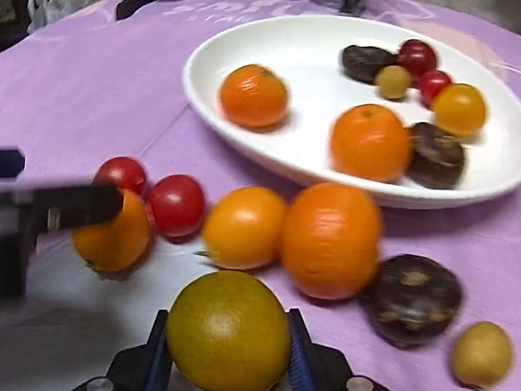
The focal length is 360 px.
the on-screen vertical direction for getting the dark wrinkled fruit at <413, 297> to the white plate at <301, 48> is up
direction to move the dark wrinkled fruit at <413, 297> to reach the yellow fruit at <228, 336>, left or right: left
the white plate at <301, 48> is the destination; in depth from the camera, the dark wrinkled fruit at <413, 297> goes farther
The vertical direction in the picture that takes the white plate at <301, 48> to the yellow fruit at <228, 336> is down.
the yellow fruit at <228, 336> is the destination; in depth from the camera, the white plate at <301, 48> goes closer
